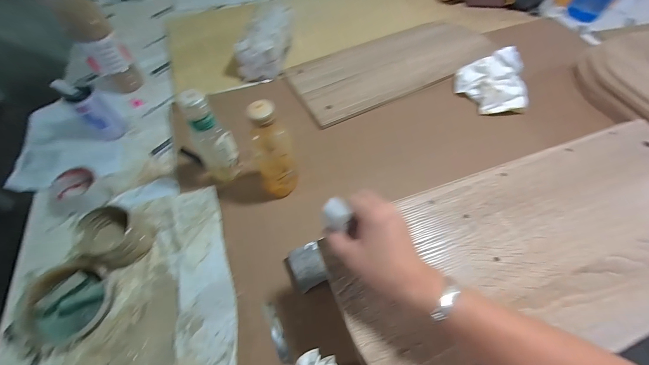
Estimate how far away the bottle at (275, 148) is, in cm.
49.2
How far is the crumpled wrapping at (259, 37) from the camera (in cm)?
76.0
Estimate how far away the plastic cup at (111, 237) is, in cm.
49.3
